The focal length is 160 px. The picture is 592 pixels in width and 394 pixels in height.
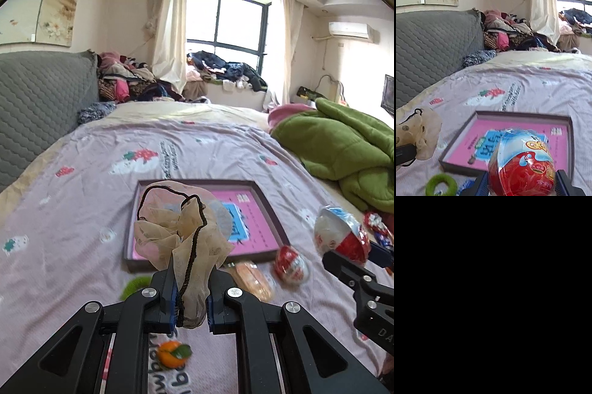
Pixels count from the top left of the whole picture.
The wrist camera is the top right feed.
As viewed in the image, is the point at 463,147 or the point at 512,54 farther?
the point at 512,54

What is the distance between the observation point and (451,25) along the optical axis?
1.319 meters

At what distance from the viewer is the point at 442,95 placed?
0.759 meters

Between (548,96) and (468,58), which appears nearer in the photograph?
(548,96)

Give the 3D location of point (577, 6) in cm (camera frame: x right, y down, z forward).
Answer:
(152.3, -196.6, 254.6)

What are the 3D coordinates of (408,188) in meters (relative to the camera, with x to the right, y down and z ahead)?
(-0.212, 0.192, 0.294)

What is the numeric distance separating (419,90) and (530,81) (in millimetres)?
686

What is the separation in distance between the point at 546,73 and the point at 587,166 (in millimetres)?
629

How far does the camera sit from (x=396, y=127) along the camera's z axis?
150 millimetres

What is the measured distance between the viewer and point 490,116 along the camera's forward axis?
0.507 m

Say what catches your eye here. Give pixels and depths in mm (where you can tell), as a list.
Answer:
- big red-and-white wrapped egg (523, 172): 86 mm
- green ring (441, 189)

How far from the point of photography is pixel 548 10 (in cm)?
209.4

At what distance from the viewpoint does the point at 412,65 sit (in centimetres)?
91.9

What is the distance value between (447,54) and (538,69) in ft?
2.461

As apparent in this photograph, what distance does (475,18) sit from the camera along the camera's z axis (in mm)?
1698

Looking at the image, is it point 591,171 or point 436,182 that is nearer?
point 591,171

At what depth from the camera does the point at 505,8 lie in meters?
2.436

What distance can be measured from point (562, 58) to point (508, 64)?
485 millimetres
